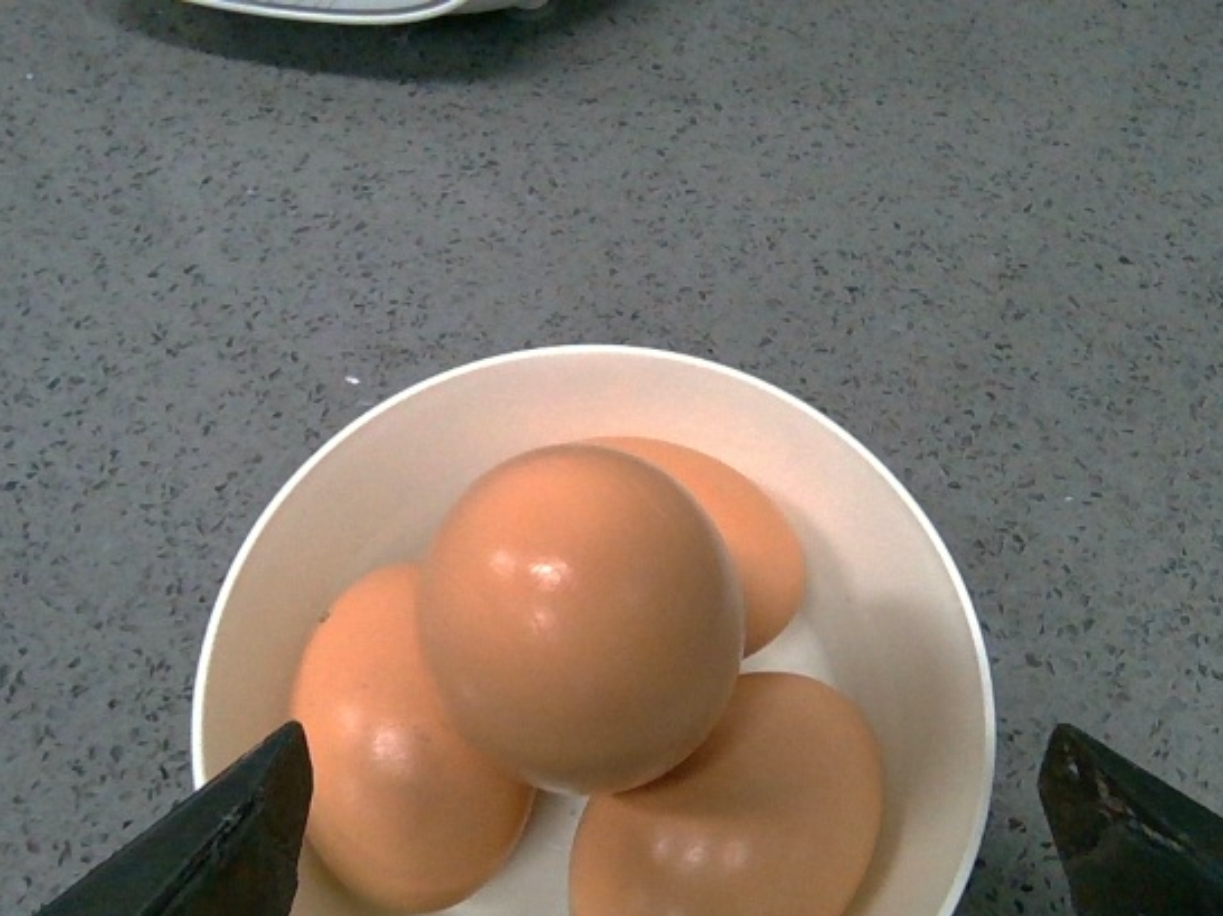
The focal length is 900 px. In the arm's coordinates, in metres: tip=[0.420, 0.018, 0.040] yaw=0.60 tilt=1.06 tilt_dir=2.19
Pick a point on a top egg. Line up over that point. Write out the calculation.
Top egg: pixel (583, 612)
Where the gripper would land: (653, 782)
Offset right in the picture ≈ -0.008 m
Offset up in the picture ≈ 0.013 m
Picture right, in the arm's axes = (cos(yaw), sin(yaw)) = (cos(0.60), sin(0.60)) = (0.825, 0.565)
Picture up, in the arm's axes = (-sin(yaw), cos(yaw)) = (-0.565, 0.825)
Move = offset right * picture right + offset up * picture up = -0.008 * (0.825, 0.565) + 0.013 * (-0.565, 0.825) = (-0.014, 0.006) m
Target = tip + move = (0.420, 0.018) + (-0.014, 0.006) = (0.406, 0.024) m
Length of the move = sqrt((-0.014)^2 + 0.006^2) = 0.015 m
Already lined up (within 0.02 m)? 0.015 < 0.02, so yes
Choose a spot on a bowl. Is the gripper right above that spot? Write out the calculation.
Bowl: pixel (923, 608)
Where the gripper would land: (653, 782)
Offset right in the picture ≈ 0.044 m
Offset up in the picture ≈ 0.033 m
Picture right, in the arm's axes = (cos(yaw), sin(yaw)) = (cos(0.60), sin(0.60)) = (0.825, 0.565)
Picture up, in the arm's axes = (-sin(yaw), cos(yaw)) = (-0.565, 0.825)
Move = offset right * picture right + offset up * picture up = 0.044 * (0.825, 0.565) + 0.033 * (-0.565, 0.825) = (0.018, 0.052) m
Target = tip + move = (0.420, 0.018) + (0.018, 0.052) = (0.438, 0.070) m
Length of the move = sqrt(0.018^2 + 0.052^2) = 0.055 m
Lined up (within 0.02 m)? 0.055 >= 0.02, so no
